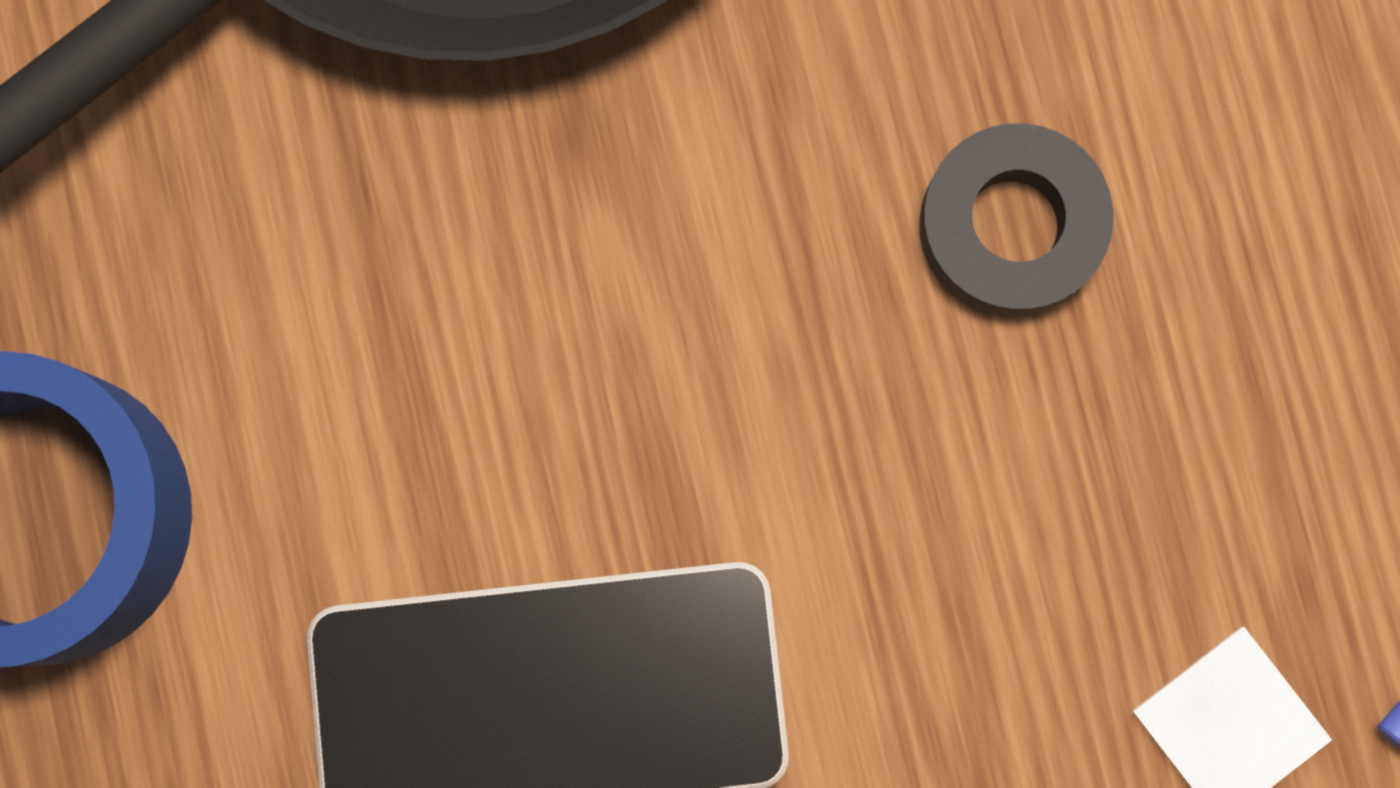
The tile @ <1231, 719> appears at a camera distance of 70.0 cm.
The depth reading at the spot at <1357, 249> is 72.2 cm.
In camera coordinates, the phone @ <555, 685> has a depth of 69.8 cm.
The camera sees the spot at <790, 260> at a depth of 72.3 cm.
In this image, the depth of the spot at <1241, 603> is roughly 70.8 cm.
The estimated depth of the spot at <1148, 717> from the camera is 70.0 cm.
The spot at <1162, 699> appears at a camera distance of 70.0 cm.
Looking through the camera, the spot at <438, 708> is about 69.8 cm away.
